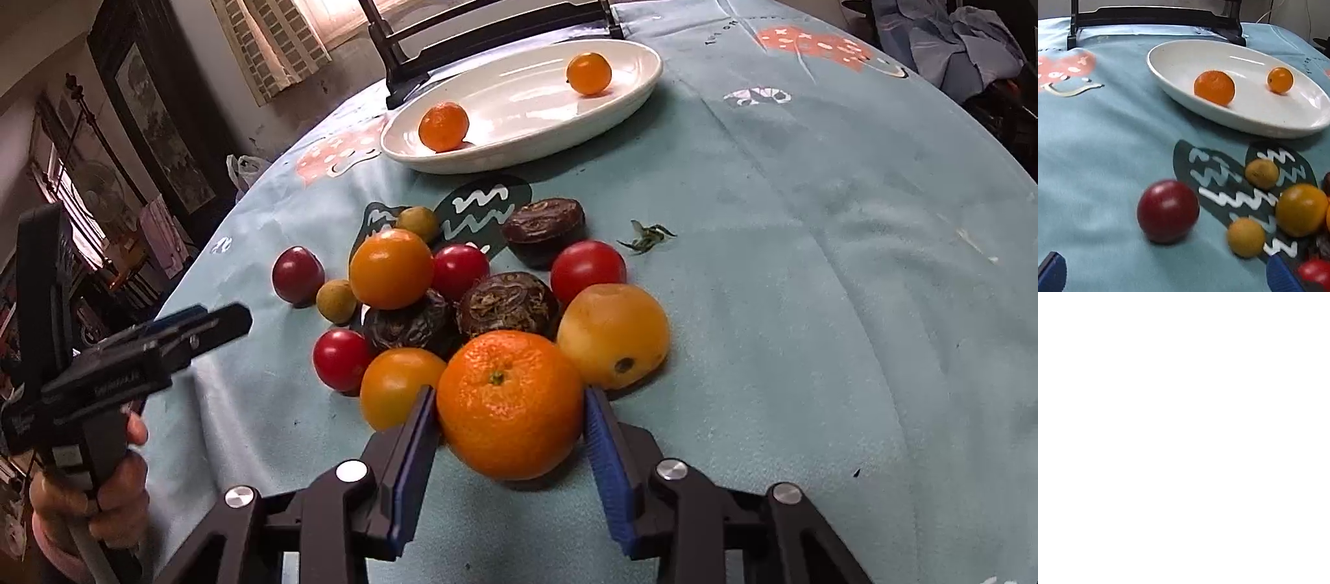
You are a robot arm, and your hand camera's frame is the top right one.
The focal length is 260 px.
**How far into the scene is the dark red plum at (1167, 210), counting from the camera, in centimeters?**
15.6 cm

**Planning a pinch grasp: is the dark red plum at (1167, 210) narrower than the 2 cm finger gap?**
no

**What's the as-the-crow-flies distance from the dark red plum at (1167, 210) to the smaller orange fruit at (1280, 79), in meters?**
0.289 m

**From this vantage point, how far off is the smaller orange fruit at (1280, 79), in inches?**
13.1 in

